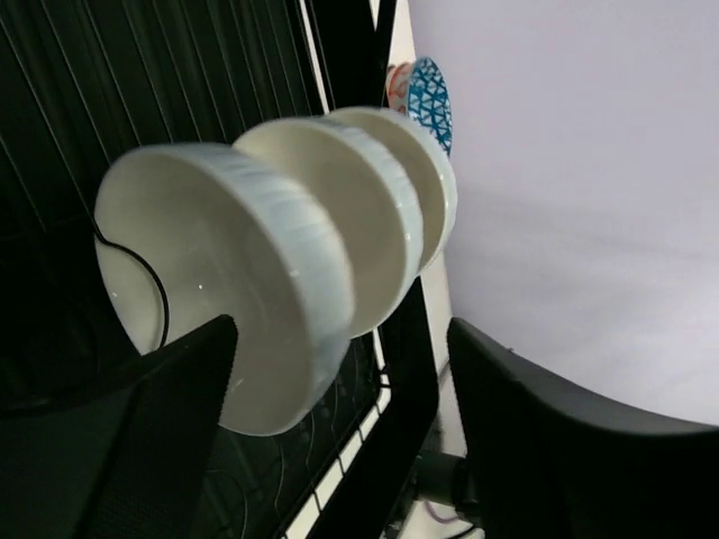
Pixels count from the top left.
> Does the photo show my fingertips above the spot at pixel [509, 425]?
yes
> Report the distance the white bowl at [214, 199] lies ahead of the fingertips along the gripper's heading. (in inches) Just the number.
1.2
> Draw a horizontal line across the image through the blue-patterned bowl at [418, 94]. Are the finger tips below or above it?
below
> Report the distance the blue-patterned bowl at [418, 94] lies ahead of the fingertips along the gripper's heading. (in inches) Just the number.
14.2
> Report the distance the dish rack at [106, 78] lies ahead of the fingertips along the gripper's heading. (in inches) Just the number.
4.9
